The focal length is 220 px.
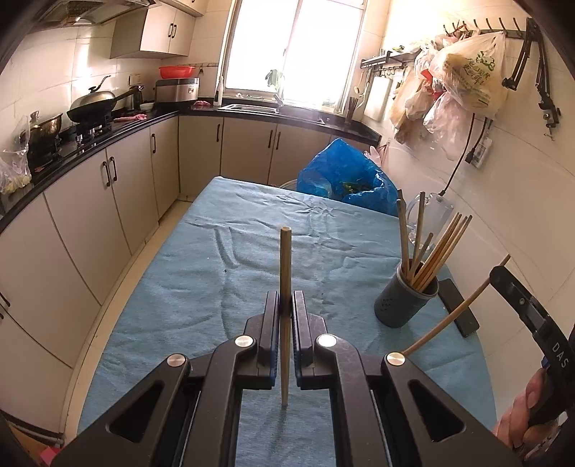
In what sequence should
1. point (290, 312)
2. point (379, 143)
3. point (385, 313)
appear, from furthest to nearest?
1. point (379, 143)
2. point (385, 313)
3. point (290, 312)

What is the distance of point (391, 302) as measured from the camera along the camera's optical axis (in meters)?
0.32

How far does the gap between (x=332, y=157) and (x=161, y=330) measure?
2.602 feet

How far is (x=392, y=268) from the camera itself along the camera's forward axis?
0.46m

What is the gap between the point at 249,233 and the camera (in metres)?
0.45

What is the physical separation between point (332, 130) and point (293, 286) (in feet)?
4.27

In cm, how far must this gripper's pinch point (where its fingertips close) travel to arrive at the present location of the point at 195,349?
20.1

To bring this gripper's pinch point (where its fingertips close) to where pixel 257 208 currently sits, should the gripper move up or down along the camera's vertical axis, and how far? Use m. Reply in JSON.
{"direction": "up", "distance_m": 0.112}

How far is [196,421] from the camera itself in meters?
0.04

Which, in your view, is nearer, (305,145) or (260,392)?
(260,392)

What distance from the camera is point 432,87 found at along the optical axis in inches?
22.65

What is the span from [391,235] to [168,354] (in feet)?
1.91

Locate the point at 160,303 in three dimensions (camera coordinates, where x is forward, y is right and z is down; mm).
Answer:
(285, -189, 95)

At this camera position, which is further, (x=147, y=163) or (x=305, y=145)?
(x=305, y=145)

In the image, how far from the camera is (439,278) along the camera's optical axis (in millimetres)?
463

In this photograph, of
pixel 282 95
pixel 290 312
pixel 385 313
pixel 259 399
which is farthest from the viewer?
pixel 282 95

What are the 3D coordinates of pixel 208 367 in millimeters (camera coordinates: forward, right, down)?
(63, -26, 43)

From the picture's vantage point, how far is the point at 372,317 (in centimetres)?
34.9

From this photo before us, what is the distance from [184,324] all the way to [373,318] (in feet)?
1.01

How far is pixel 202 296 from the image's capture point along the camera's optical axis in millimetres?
317

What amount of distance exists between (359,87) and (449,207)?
1529 millimetres

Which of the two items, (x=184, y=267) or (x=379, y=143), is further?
(x=379, y=143)

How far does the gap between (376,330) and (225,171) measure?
1.52 m

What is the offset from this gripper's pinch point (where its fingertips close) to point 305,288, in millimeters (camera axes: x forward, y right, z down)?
(242, 35, 48)

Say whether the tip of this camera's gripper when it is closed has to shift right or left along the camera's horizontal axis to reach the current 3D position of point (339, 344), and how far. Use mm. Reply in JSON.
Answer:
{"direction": "right", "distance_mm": 21}

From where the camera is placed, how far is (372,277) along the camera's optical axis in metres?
0.42

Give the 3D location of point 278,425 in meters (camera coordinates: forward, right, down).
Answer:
(0.194, -0.008, 0.221)
